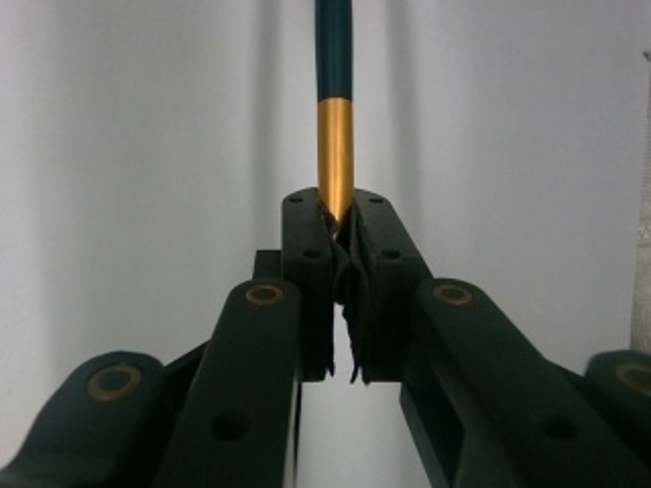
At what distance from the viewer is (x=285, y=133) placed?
0.505 feet

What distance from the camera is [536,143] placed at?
15.9cm

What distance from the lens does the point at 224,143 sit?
0.153 meters

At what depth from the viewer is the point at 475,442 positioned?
5.8 centimetres

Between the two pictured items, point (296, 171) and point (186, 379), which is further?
point (296, 171)

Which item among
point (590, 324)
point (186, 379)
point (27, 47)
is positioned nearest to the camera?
point (186, 379)

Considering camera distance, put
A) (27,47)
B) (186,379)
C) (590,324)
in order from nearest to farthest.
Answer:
(186,379) → (27,47) → (590,324)

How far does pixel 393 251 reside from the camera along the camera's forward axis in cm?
8.6

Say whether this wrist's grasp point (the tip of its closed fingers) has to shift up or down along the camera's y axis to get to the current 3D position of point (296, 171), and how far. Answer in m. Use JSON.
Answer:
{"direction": "up", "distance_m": 0.027}

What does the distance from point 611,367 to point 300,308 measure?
4.6cm

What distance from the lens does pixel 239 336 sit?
67mm

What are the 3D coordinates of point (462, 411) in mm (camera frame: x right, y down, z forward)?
(19, 23, 61)

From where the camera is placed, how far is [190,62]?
0.149 metres

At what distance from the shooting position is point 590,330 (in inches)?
6.63

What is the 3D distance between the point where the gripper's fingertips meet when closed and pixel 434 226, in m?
0.061

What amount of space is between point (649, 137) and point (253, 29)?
0.528 ft

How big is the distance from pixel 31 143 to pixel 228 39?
7.9 centimetres

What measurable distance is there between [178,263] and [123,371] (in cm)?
10.0

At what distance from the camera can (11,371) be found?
159 mm

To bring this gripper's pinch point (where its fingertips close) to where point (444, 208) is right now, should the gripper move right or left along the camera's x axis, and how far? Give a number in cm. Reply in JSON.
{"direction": "right", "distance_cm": 3.9}

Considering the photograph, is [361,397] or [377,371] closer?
[377,371]

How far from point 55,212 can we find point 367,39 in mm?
126

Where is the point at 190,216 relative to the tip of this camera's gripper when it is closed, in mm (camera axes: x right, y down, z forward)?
(-52, -12, 44)

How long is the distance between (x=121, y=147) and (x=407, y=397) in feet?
0.417

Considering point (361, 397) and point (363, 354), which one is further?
point (361, 397)

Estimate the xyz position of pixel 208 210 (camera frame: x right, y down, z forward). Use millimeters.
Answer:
(-42, -12, 156)

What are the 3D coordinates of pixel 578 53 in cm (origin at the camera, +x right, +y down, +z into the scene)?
(8.7, -6.6, 15.6)
